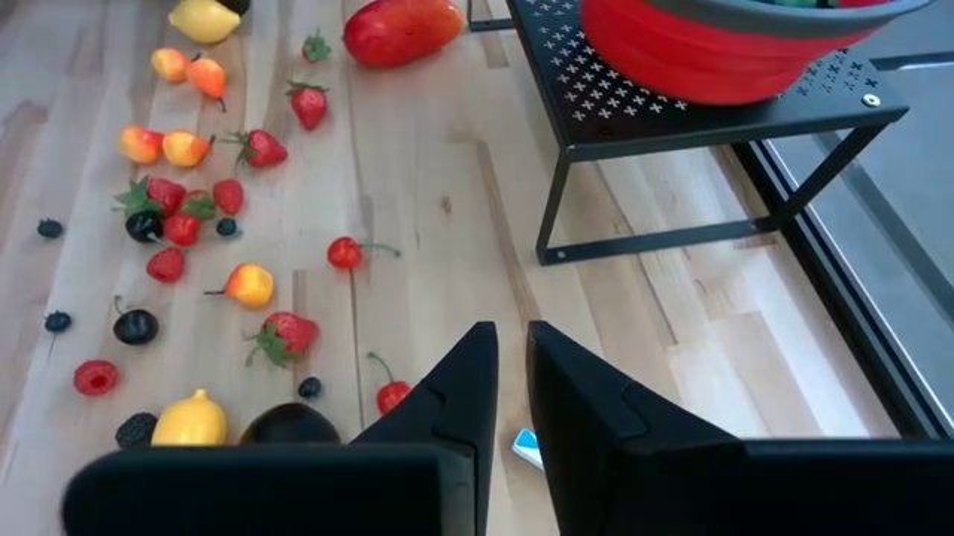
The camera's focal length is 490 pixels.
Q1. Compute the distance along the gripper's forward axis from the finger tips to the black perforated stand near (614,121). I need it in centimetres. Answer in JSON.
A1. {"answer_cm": 19}

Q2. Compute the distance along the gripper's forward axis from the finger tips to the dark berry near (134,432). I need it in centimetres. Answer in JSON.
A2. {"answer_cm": 14}

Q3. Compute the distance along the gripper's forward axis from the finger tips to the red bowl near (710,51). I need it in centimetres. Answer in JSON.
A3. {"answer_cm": 15}

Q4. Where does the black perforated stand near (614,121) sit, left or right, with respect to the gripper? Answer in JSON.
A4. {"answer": "right"}

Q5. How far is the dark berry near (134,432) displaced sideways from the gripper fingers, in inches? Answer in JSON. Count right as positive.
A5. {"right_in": -9}

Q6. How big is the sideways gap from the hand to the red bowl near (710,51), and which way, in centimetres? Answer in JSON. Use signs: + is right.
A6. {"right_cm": 10}

